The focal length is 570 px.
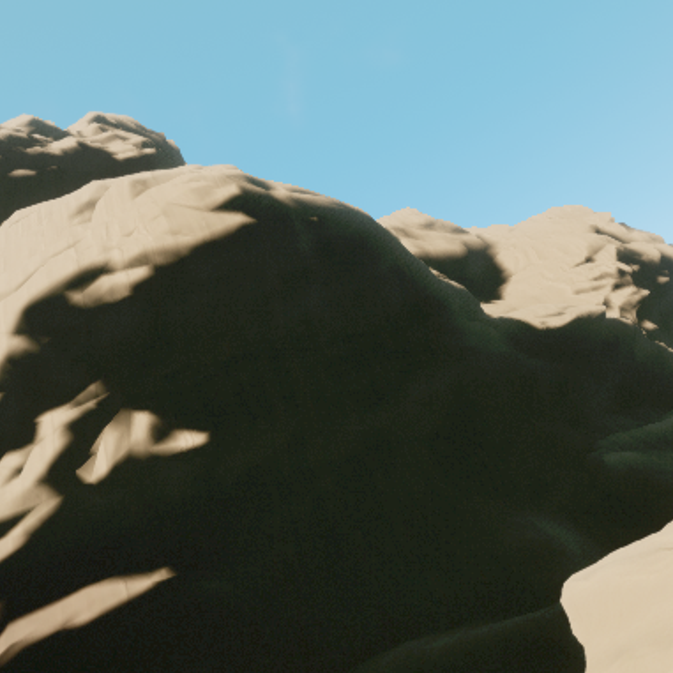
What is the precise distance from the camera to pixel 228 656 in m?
24.5

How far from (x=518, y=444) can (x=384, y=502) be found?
13.1 m

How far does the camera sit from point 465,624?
2678 cm

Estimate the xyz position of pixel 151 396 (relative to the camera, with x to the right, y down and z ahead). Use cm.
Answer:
(-907, 298, 2704)

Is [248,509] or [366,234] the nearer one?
[248,509]

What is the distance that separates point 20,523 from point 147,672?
840 cm

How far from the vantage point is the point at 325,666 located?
23.8m

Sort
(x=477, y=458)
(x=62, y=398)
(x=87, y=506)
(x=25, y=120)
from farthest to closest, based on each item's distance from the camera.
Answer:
(x=25, y=120), (x=477, y=458), (x=62, y=398), (x=87, y=506)

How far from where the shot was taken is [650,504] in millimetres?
34140

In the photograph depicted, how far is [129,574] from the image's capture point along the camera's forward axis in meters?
23.4

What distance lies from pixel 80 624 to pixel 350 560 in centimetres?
1241

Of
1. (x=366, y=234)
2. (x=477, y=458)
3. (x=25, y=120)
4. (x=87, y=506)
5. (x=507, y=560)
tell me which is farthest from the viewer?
(x=25, y=120)

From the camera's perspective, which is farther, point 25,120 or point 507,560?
point 25,120

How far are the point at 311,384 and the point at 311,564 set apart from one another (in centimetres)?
1007

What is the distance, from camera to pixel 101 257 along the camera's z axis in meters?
29.3

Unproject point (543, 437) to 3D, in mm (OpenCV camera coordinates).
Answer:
(14695, 7308, 40579)

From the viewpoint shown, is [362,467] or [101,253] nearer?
[101,253]

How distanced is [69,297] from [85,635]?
51.3 ft

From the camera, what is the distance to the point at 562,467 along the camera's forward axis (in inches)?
1536

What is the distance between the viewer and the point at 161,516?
84.2ft

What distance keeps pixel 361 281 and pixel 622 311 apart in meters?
34.7

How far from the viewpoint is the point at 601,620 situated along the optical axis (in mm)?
12504

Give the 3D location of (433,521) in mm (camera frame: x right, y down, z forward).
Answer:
(5286, 10253, 30628)
